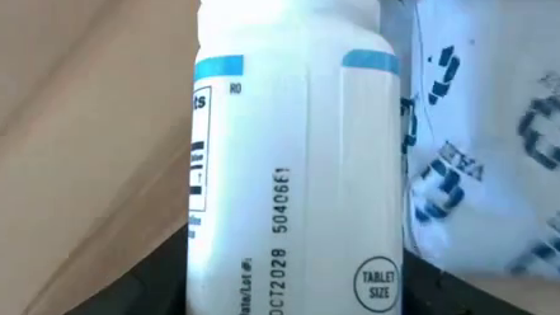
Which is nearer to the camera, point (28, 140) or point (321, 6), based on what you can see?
point (321, 6)

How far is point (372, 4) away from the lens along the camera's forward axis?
0.08 metres

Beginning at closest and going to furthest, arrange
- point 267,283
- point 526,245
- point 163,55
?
point 267,283 → point 526,245 → point 163,55

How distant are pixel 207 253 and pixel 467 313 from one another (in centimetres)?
4.1

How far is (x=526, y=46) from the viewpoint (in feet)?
0.53

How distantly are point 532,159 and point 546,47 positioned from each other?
42 mm

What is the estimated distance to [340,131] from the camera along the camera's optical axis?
2.71 inches

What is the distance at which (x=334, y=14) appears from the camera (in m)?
0.08

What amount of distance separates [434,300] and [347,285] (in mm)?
14

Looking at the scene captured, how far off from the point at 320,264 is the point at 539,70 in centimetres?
13.6

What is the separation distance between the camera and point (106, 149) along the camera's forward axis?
17.8 cm

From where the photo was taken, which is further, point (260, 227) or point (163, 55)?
point (163, 55)

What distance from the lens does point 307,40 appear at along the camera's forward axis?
7.0 cm

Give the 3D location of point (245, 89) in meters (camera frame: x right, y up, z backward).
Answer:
(-0.006, 0.011, -0.069)

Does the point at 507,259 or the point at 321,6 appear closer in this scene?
the point at 321,6

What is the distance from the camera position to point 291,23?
7.1cm

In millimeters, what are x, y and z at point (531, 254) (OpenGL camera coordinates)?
(88, -35, -154)

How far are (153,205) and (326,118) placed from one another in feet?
0.42

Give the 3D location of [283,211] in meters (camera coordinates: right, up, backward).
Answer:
(0.000, -0.009, -0.066)

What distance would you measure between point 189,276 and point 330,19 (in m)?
0.05

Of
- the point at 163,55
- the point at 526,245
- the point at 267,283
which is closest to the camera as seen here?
the point at 267,283

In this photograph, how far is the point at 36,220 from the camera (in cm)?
17.0

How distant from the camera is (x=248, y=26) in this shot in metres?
0.07
